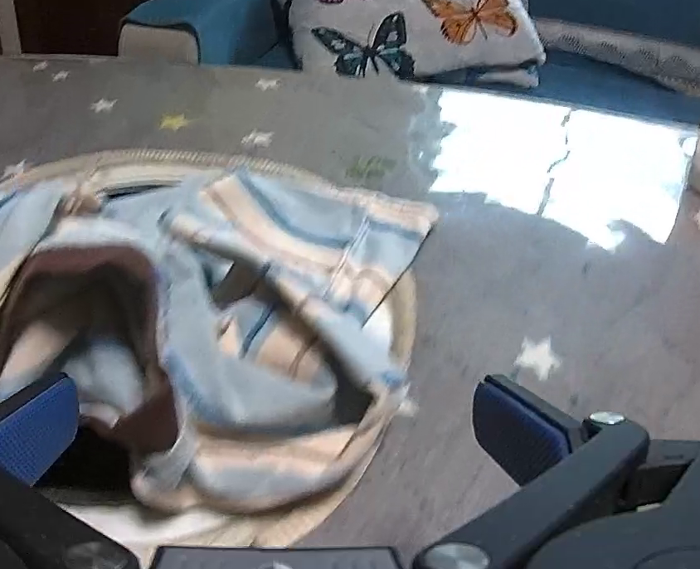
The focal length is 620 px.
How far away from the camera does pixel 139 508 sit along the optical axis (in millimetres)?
204

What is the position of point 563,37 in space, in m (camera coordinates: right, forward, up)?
(0.654, 1.654, 0.713)

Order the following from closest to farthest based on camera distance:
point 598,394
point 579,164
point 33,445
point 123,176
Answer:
1. point 33,445
2. point 598,394
3. point 123,176
4. point 579,164

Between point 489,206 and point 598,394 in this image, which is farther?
point 489,206

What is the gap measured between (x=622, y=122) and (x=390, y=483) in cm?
42.9

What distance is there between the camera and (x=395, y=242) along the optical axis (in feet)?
1.127

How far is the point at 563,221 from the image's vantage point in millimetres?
375

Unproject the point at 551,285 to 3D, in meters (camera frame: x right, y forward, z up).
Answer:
(0.110, 0.323, -0.002)

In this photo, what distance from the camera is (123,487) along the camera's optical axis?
0.691 feet

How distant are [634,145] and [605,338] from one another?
0.256m

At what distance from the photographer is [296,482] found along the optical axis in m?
0.207

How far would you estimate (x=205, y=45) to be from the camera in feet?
4.021

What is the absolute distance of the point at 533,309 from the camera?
0.307 meters

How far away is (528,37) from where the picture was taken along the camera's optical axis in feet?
4.646

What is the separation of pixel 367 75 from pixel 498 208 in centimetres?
110.2

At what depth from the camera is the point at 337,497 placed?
0.217 metres

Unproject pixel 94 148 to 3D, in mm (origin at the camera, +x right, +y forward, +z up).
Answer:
(-190, 425, 100)

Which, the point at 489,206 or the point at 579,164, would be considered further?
the point at 579,164

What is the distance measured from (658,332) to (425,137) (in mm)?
236

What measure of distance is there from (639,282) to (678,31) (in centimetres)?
166.1

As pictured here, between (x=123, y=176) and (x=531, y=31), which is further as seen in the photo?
(x=531, y=31)

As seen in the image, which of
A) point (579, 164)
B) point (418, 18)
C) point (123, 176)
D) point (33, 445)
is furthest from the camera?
point (418, 18)

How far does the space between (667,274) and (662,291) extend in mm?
18
